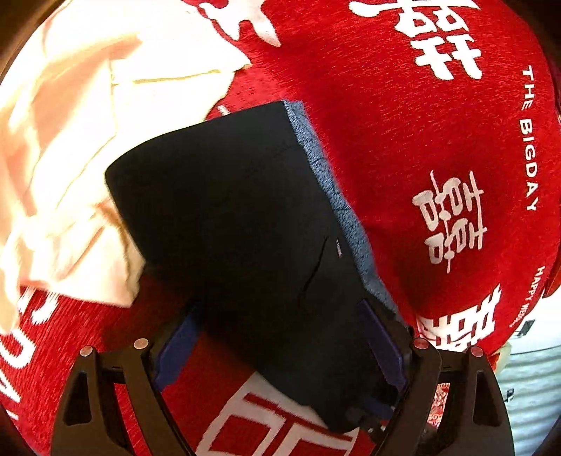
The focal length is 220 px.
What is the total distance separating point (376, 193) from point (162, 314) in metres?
0.34

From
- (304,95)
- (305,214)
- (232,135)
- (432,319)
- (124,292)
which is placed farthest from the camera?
(432,319)

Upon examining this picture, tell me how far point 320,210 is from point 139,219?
153 mm

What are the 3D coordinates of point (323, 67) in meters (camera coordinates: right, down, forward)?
(0.057, -0.237, 0.222)

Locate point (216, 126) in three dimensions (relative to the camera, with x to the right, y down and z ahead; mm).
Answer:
(-43, -74, 122)

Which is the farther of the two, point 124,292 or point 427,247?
point 427,247

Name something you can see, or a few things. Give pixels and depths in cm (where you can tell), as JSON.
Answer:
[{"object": "pants", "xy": [245, 227], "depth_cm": 13.6}, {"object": "cream-white garment", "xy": [70, 140]}]

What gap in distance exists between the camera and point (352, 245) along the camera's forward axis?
246mm

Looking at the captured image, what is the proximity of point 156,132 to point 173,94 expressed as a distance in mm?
40

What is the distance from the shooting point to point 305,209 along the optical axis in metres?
0.18

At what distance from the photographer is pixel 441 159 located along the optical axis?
255 mm

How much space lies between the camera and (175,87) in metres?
0.12

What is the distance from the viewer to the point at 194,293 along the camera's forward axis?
111 mm

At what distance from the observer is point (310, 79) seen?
245 millimetres

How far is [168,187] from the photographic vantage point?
10.1cm

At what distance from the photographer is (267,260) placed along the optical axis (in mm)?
146

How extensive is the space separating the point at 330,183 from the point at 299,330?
142 millimetres
